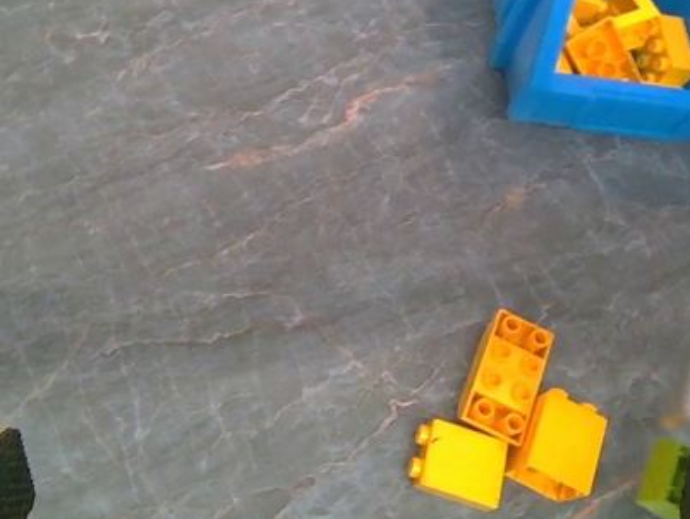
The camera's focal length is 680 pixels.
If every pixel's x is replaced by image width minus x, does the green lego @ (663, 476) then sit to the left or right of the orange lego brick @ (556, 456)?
left
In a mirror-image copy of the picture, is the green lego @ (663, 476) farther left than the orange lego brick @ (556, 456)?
yes
